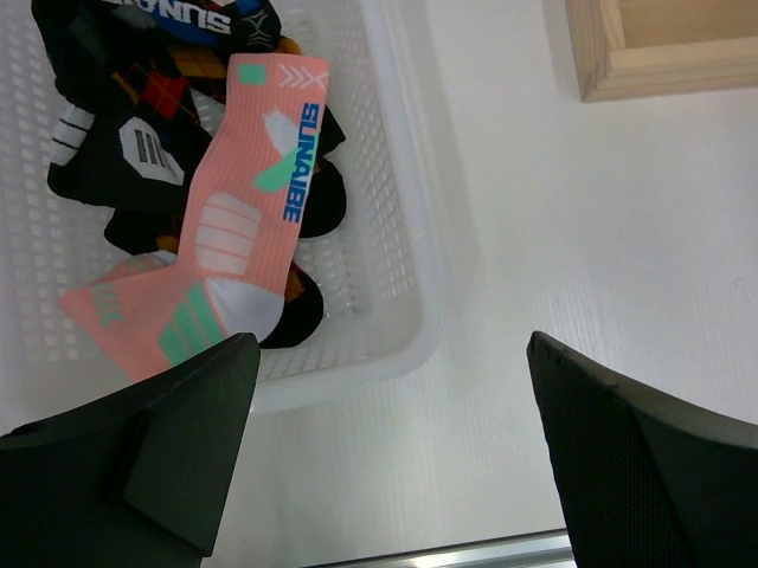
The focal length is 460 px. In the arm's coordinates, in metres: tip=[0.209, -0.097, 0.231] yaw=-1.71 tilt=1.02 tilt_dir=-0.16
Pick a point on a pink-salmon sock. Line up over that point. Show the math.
Pink-salmon sock: at (151, 318)
Going straight down, the gripper lands at: (386, 348)
Gap right in the image ≈ -0.147 m
Gap up in the image ≈ 0.019 m
Image right, in the arm's axes = (cos(yaw), sin(yaw)) = (cos(-1.71), sin(-1.71)) = (-0.139, -0.990)
Image up, in the arm's axes = (-sin(yaw), cos(yaw)) = (0.990, -0.139)
Move = gap right × image right + gap up × image up = -0.147 × (-0.139, -0.990) + 0.019 × (0.990, -0.139) = (0.039, 0.143) m
Target = tip + move = (0.209, -0.097) + (0.039, 0.143) = (0.248, 0.046) m
Length of the move = √(0.039² + 0.143²) = 0.148 m
Lined up before moving (within 0.02 m)? 0.148 ≥ 0.02, so no
